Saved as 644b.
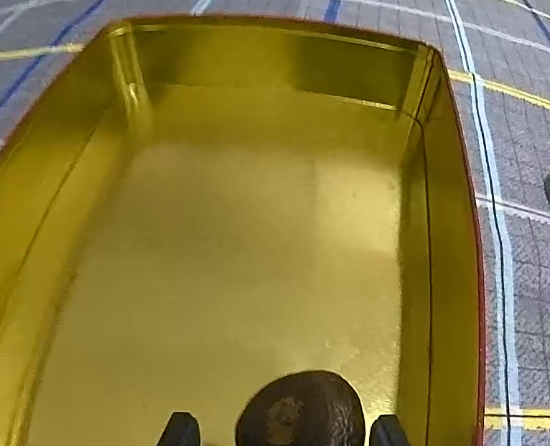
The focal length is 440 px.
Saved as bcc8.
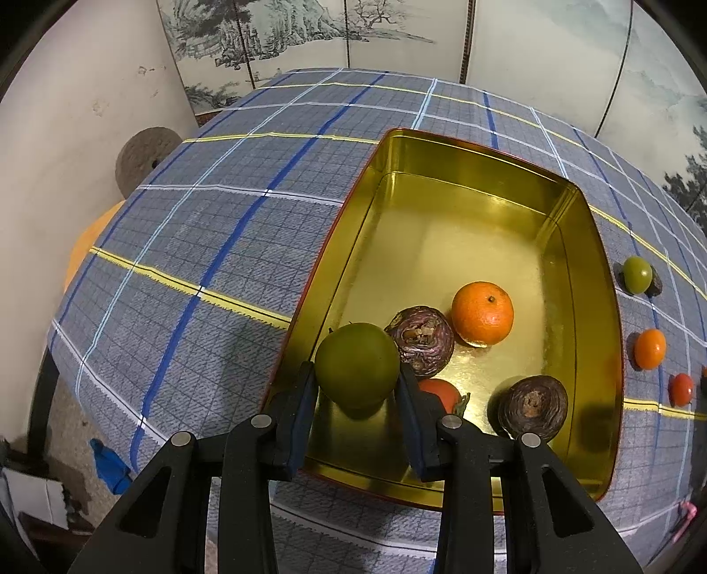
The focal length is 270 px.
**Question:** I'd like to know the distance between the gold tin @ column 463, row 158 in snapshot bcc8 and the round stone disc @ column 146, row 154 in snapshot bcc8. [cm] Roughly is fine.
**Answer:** 153cm

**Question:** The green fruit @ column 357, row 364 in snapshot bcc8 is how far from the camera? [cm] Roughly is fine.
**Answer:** 10cm

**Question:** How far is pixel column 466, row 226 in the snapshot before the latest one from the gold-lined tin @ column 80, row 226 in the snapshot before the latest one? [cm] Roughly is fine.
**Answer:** 16cm

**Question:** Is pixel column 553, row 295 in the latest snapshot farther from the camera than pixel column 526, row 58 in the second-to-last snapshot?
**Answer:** no

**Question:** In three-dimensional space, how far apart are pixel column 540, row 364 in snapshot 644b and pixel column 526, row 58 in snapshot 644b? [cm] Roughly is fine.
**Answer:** 27cm

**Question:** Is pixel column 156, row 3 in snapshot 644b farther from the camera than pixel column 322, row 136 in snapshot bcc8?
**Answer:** yes

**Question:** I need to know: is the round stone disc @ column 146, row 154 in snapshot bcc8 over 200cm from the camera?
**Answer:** no

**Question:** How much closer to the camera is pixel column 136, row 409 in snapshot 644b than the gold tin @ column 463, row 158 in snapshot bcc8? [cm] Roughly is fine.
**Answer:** 5cm

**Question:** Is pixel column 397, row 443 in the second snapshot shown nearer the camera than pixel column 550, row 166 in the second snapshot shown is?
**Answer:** yes

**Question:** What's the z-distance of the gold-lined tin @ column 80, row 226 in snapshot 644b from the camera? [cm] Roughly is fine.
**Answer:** 19cm

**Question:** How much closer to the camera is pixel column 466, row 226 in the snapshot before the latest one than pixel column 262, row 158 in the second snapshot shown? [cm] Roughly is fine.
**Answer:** 12cm

